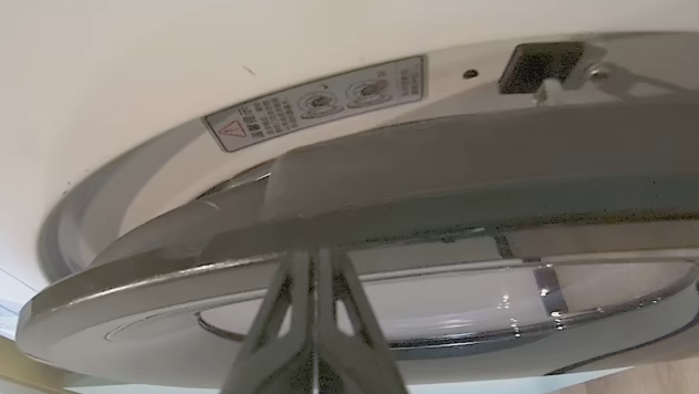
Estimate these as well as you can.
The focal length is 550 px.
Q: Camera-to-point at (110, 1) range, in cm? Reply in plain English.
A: Looks like 12.2 cm.
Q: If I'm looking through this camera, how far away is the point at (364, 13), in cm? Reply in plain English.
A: I'd say 13.0 cm.
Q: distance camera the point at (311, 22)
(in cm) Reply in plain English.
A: Estimated at 13.2 cm.
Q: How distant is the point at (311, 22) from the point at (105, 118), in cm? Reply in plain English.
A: Around 7.4 cm.
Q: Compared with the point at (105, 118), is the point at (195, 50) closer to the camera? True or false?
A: true
